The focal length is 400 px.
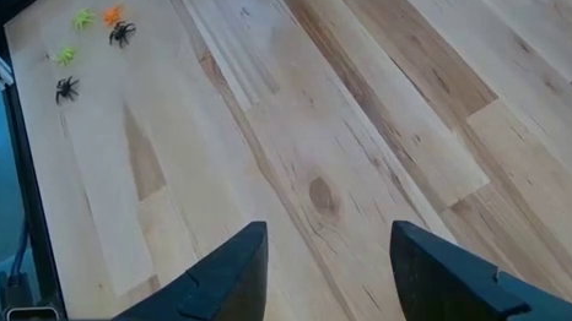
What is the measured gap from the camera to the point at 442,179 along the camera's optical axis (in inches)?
11.36

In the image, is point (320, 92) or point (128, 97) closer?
point (320, 92)

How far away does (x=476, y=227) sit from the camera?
0.886ft

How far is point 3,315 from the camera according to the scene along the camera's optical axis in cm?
32.6

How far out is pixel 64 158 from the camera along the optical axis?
0.423 m

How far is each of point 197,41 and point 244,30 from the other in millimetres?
54

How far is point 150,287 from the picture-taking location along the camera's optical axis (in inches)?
13.30

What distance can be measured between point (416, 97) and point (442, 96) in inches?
0.77

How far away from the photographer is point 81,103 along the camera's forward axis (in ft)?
1.454

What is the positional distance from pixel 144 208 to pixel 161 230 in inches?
1.19

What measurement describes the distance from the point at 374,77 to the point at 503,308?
294 millimetres

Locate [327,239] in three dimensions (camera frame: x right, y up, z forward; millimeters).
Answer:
(32, -60, 302)

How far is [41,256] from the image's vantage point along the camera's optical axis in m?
0.387

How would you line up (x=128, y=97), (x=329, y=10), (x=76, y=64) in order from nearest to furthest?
(x=329, y=10), (x=128, y=97), (x=76, y=64)

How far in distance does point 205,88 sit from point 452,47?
226 mm

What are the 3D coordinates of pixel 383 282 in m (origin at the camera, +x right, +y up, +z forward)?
(0.069, -0.087, 0.278)

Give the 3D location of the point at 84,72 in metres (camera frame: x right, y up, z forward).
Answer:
(-0.229, 0.100, 0.459)

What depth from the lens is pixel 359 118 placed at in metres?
0.327

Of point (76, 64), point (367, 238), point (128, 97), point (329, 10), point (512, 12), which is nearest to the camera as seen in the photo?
point (367, 238)

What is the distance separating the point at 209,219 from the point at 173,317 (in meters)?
0.289

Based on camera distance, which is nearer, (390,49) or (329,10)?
(390,49)

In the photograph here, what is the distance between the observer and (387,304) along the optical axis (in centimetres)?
27.2

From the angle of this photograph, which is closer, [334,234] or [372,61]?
[334,234]
